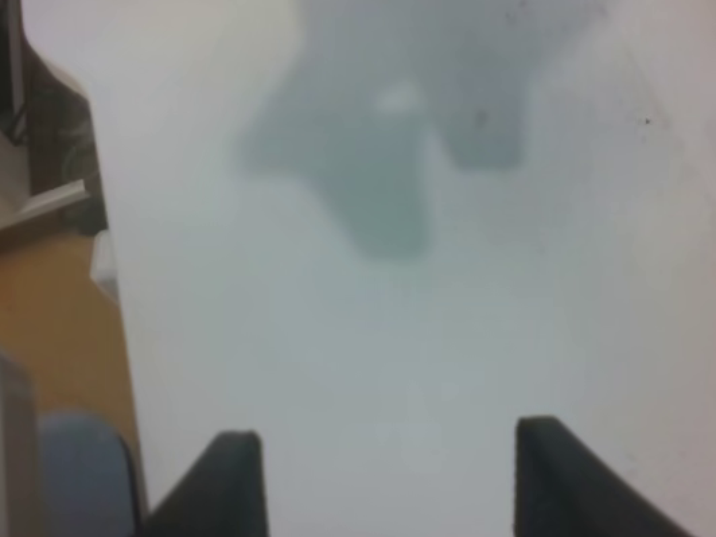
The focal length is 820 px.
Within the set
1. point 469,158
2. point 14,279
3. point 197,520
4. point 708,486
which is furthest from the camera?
point 14,279

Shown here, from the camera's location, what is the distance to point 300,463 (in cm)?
23.7

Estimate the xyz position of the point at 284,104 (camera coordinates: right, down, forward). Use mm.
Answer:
(-29, -65, 324)

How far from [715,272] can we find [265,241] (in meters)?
0.147

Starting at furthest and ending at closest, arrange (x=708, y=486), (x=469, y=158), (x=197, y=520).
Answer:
(x=469, y=158)
(x=708, y=486)
(x=197, y=520)

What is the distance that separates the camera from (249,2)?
35.5 cm

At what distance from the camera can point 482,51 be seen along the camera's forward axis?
318mm

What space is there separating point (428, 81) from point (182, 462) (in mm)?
167

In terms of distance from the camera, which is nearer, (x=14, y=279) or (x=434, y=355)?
(x=434, y=355)

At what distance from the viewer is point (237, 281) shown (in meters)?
0.283

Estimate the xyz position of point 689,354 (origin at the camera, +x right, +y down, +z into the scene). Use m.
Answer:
(0.095, 0.025, 0.238)

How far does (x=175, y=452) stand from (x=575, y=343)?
126 millimetres

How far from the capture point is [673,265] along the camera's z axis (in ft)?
0.825

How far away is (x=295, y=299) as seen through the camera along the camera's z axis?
273 millimetres

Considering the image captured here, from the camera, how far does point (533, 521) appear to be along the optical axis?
0.111m

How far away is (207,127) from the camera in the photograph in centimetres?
32.3

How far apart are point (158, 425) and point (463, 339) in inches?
3.92

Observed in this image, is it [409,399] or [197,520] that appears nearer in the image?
[197,520]

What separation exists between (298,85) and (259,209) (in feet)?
0.200

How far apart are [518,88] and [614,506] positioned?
0.235 meters

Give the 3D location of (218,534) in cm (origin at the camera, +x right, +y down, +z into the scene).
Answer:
(-1.6, 3.0, 9.3)

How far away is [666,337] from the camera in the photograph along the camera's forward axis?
242 millimetres
